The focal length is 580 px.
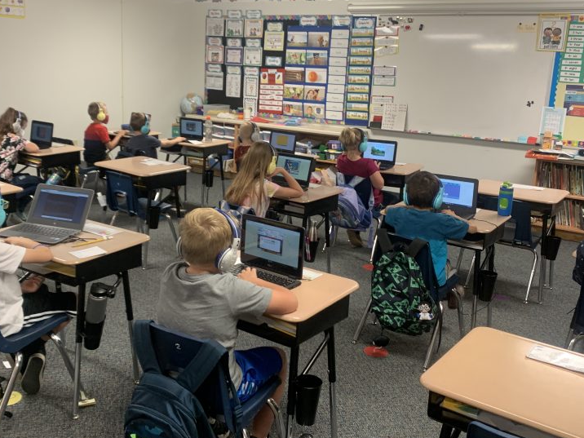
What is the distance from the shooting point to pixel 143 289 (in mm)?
4432

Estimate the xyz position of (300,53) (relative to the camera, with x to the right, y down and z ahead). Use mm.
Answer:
(121, -2382, 8300)

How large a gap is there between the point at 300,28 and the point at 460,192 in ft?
15.9

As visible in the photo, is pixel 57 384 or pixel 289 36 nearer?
pixel 57 384

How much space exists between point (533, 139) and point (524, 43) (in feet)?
3.58

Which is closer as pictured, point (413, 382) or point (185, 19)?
point (413, 382)

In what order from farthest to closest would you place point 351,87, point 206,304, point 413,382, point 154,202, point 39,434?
point 351,87, point 154,202, point 413,382, point 39,434, point 206,304

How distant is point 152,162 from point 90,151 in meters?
1.21

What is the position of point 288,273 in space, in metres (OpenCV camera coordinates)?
(-0.02, 0.25, 2.68)

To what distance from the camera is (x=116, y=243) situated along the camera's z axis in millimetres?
2974

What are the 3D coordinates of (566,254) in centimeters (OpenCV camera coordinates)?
(280, 36, 604)

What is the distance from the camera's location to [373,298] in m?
3.37

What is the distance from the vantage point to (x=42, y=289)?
9.40 ft

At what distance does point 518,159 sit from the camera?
6.94 m

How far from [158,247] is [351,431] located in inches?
124

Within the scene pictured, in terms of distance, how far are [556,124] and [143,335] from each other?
6.05 meters

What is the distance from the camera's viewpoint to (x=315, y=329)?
2.31 meters

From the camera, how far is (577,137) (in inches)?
258

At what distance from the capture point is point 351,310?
430cm

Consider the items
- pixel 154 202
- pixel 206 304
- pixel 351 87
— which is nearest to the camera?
pixel 206 304

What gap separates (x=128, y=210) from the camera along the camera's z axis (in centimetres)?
499

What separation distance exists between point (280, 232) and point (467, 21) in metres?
5.29

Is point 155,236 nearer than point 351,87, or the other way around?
point 155,236
